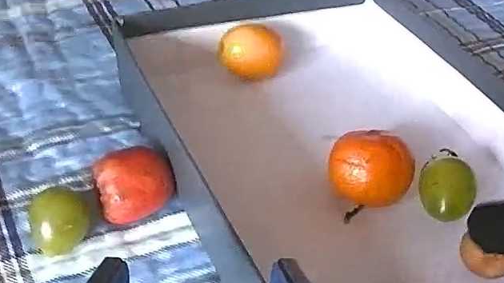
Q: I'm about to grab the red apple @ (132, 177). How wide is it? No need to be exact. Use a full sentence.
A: The red apple @ (132, 177) is approximately 32 mm in width.
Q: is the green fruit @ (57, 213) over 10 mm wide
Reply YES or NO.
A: YES
